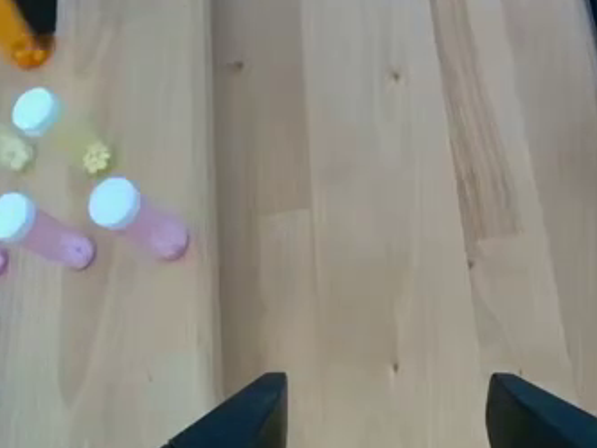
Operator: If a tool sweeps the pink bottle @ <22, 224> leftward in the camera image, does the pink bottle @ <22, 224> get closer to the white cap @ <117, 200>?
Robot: no
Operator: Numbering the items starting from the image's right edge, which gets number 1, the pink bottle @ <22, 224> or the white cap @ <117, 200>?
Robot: the white cap
